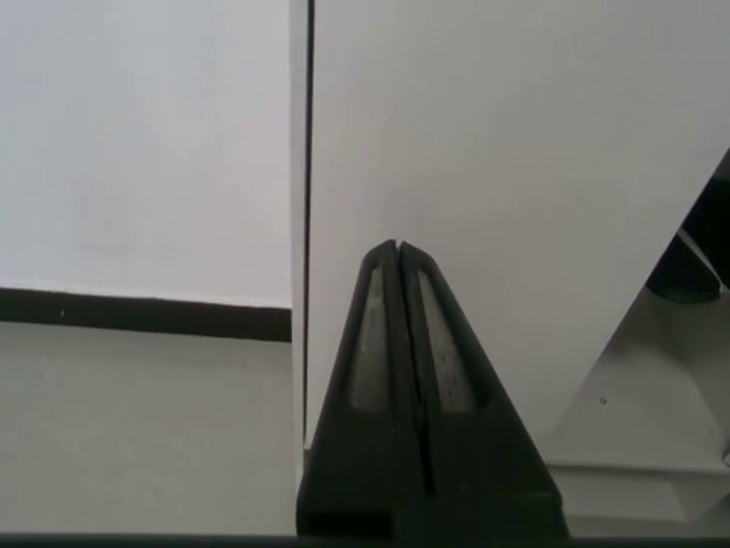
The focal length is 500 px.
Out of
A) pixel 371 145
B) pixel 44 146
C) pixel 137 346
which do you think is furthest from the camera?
pixel 137 346

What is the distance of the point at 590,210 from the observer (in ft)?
0.986

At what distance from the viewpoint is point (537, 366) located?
0.396 m

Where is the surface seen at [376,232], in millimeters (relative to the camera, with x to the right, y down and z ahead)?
(6, -26, 306)

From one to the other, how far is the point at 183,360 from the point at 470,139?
0.586m

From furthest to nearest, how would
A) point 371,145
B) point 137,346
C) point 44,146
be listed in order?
point 137,346 > point 44,146 > point 371,145

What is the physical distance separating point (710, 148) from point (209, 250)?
55.5cm

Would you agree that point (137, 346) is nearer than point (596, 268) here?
No

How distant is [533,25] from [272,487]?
0.558 metres

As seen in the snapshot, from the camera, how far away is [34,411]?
2.113 ft

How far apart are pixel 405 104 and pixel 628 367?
522mm

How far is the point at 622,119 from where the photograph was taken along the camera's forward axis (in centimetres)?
26.3

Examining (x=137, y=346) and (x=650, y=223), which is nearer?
(x=650, y=223)

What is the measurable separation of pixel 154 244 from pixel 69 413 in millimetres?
249

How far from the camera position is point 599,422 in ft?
1.852

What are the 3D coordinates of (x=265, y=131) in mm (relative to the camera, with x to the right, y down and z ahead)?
(-111, -158, 553)

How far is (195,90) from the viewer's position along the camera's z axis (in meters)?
0.527

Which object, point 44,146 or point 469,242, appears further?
point 44,146

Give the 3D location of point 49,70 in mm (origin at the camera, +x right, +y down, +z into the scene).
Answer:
(-332, -213, 518)

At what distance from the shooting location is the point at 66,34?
49.5 cm

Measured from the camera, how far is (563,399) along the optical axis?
427mm

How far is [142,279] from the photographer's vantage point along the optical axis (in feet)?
2.278

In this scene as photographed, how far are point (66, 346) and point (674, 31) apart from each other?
0.787m
